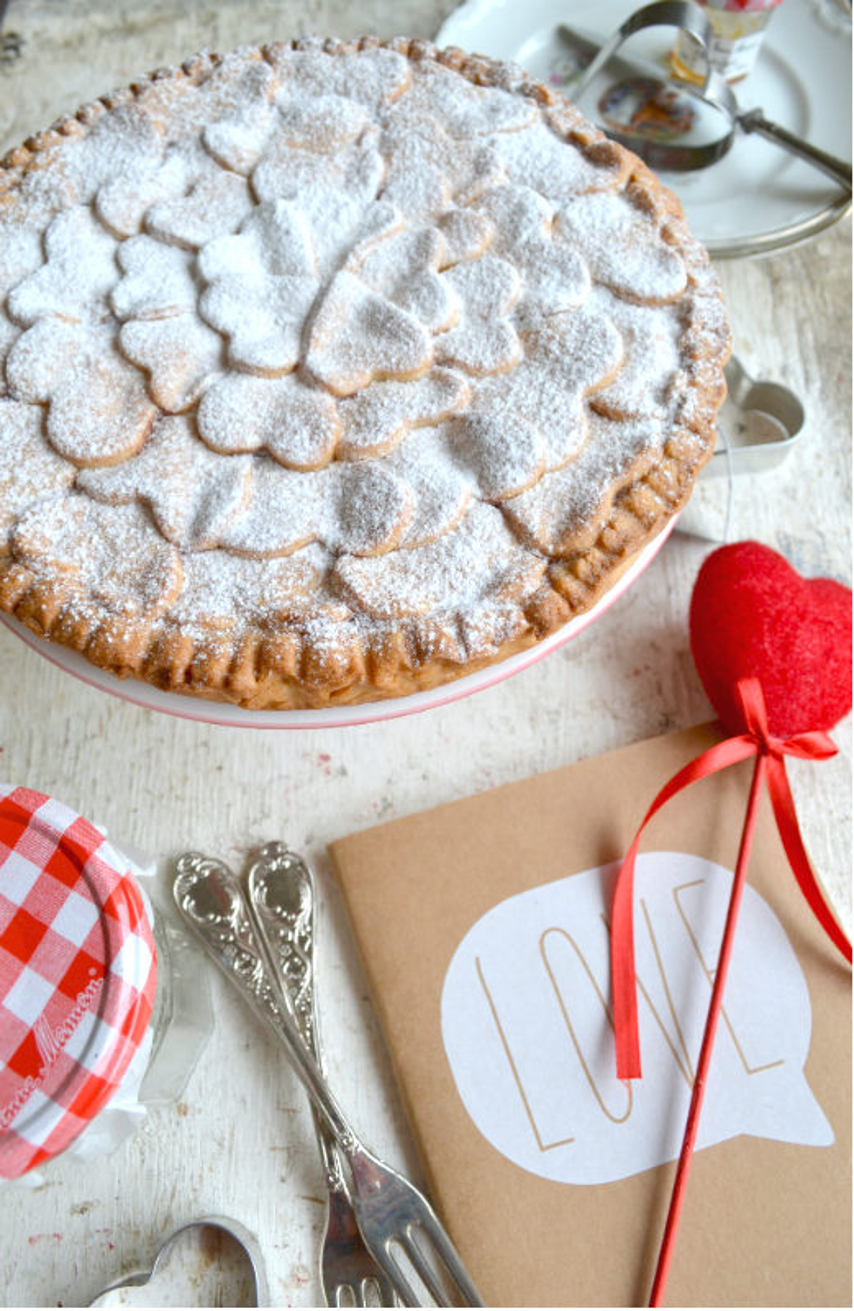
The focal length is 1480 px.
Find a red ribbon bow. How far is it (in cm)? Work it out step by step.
Position in the image: (785, 830)
Opposite edges: (618, 1075), (795, 734)
Size in pixels = √((795 - 618)² + (1075 - 734)²) = 384 px
Physical size ≈ 9.0 cm
Depth = focal length × physical size / size in pixels = 1480 × 9.0 / 384 = 34.7 cm
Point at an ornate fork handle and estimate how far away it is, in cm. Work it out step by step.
Position in the image: (292, 961)
Opposite edges: (269, 843), (338, 1190)
Size in pixels = √((338 - 269)² + (1190 - 843)²) = 354 px
Physical size ≈ 8.2 cm
Depth = focal length × physical size / size in pixels = 1480 × 8.2 / 354 = 34.3 cm
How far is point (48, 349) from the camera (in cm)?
34.4
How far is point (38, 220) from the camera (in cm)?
36.6
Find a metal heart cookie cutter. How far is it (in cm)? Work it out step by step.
Position in the image: (754, 425)
Opposite edges: (736, 476), (767, 382)
Size in pixels = √((767 - 736)² + (476 - 382)²) = 99 px
Physical size ≈ 2.7 cm
Depth = focal length × physical size / size in pixels = 1480 × 2.7 / 99 = 40.4 cm
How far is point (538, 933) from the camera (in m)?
0.344
